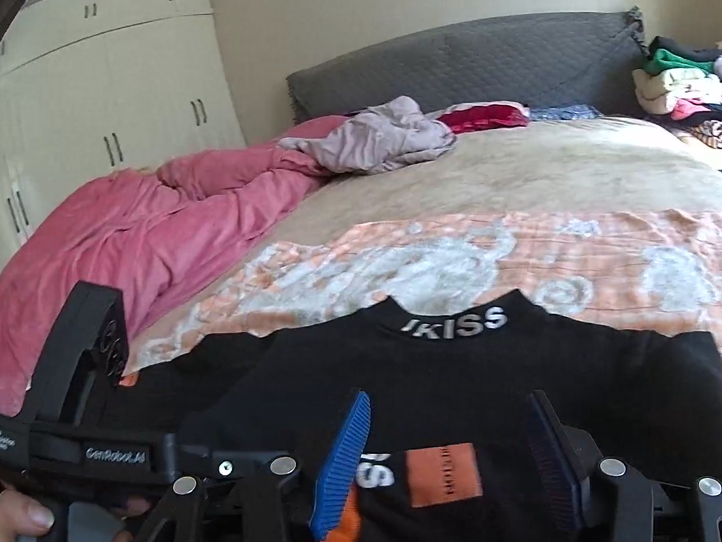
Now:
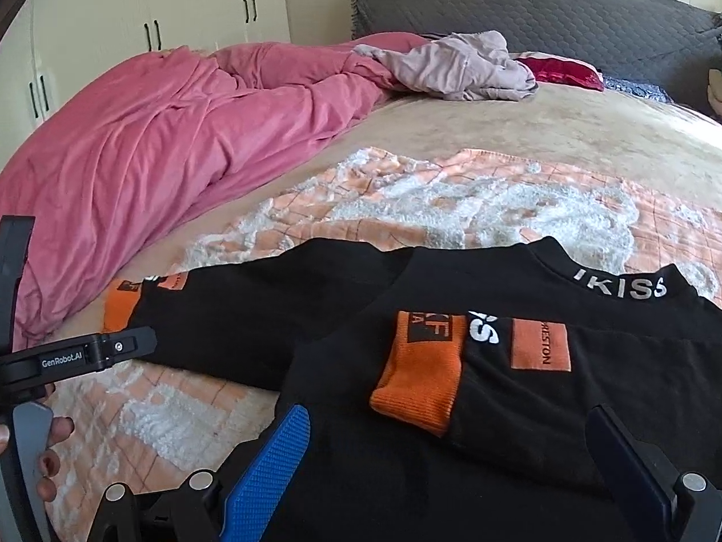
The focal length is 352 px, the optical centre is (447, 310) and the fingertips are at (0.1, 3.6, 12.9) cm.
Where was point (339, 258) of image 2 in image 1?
[220, 348]
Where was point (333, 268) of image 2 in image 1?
[216, 358]
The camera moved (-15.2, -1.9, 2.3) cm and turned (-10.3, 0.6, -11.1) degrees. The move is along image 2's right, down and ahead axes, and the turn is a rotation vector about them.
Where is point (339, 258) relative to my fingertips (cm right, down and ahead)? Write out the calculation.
In image 1: (220, 348)
Lens distortion: too large to triangulate
Depth by eye ≈ 29.7 cm
Right of the camera ≈ -9.5 cm
Down from the camera ≈ -4.6 cm
Offset = (right, down, depth) - fingertips = (-9.5, -4.6, 29.7) - (0.1, 3.6, 12.9) = (-9.6, -8.2, 16.8) cm
Between the fingers? no
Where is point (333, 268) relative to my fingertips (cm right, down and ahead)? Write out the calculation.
In image 1: (216, 358)
Lens distortion: too large to triangulate
Depth by eye ≈ 29.0 cm
Right of the camera ≈ -9.8 cm
Down from the camera ≈ -3.6 cm
Offset = (right, down, depth) - fingertips = (-9.8, -3.6, 29.0) - (0.1, 3.6, 12.9) = (-9.9, -7.2, 16.1) cm
Between the fingers? no
